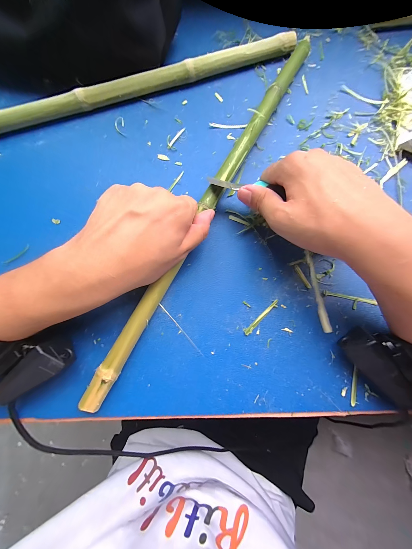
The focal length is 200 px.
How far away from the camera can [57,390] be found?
20.7cm

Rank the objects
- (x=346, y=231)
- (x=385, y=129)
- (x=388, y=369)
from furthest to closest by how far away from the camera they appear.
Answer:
(x=385, y=129) > (x=388, y=369) > (x=346, y=231)

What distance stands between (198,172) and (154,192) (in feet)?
0.341

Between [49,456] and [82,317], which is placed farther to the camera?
[49,456]

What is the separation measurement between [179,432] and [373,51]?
746mm

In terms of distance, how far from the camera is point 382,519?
32.55 inches

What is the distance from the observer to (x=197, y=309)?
226 mm

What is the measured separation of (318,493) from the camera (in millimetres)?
1006

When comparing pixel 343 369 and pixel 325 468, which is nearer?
pixel 343 369

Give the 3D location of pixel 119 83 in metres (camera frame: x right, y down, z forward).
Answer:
(-0.113, -0.248, 0.261)

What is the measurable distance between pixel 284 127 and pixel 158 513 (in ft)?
1.585

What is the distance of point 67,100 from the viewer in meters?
0.251

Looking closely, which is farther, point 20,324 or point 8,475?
point 8,475

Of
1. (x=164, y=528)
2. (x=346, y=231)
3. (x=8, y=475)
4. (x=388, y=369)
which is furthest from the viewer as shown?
(x=8, y=475)

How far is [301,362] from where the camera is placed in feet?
0.707

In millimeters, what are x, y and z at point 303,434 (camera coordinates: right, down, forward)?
(218, 359, 447)

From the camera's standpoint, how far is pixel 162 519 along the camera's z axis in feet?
0.685

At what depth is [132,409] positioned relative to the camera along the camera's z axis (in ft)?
0.676

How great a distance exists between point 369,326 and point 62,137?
437 millimetres

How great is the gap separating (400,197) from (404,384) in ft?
0.708

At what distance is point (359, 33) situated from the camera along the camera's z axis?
29.9 centimetres

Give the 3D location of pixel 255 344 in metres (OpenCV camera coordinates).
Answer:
(0.054, 0.076, 0.219)

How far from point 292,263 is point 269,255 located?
1.09 inches
